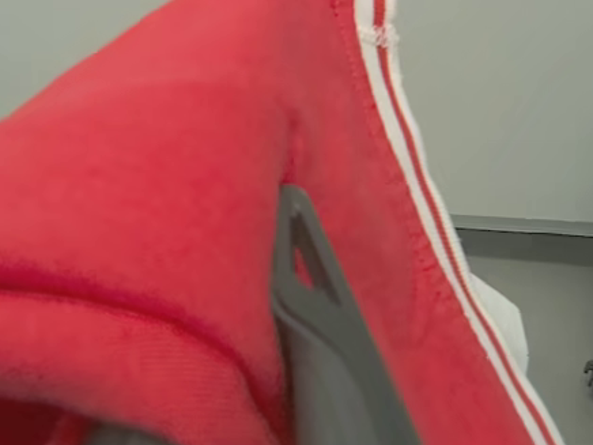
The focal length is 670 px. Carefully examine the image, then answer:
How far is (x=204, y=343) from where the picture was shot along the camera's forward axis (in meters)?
0.076

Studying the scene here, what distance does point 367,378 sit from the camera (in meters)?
0.073

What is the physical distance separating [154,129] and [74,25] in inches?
30.06

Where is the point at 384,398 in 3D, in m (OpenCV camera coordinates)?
(0.009, 0.018, 0.071)

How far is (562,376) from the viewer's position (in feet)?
2.366

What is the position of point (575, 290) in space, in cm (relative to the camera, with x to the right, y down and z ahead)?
(31.5, 7.5, 80.5)

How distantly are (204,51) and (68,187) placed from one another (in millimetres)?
48

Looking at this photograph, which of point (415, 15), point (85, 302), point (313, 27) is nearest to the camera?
point (85, 302)

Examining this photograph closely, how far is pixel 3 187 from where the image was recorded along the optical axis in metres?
0.083

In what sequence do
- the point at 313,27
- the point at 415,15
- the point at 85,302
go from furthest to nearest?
the point at 415,15 > the point at 313,27 > the point at 85,302

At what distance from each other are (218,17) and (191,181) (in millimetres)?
57

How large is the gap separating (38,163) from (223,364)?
0.122ft

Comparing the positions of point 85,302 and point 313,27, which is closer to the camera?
point 85,302

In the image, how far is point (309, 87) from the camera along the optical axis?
0.138m

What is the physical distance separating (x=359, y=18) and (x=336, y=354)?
0.111 meters

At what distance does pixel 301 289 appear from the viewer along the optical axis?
0.281 feet

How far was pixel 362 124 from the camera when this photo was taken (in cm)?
15.3

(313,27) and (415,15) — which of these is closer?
(313,27)

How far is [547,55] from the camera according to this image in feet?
2.198

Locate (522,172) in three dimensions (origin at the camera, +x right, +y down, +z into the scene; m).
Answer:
(0.246, -0.057, 0.759)

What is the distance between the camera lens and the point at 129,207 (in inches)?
3.29

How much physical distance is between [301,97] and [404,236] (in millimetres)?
37
